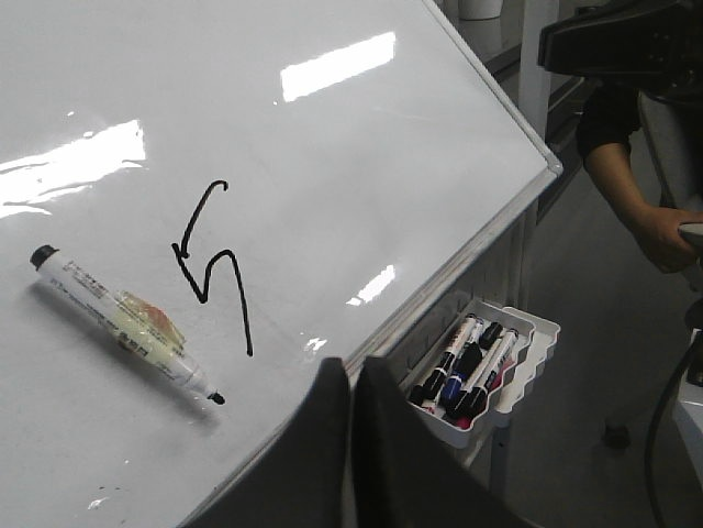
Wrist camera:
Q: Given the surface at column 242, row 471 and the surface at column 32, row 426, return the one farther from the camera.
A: surface at column 242, row 471
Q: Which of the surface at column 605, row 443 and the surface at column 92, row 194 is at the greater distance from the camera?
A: surface at column 605, row 443
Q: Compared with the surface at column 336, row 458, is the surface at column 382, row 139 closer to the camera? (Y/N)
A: N
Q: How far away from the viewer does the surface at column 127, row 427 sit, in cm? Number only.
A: 29.4
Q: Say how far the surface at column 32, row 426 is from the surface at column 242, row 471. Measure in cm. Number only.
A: 11.2
